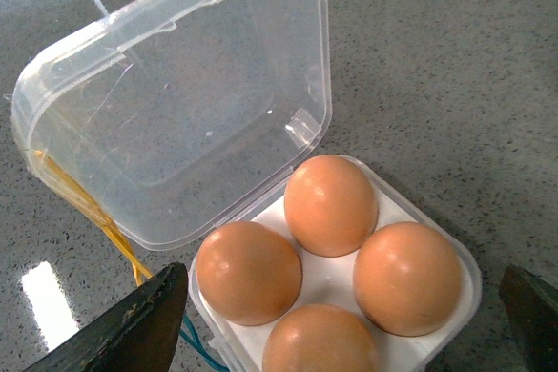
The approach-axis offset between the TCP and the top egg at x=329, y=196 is 6.0 centimetres.
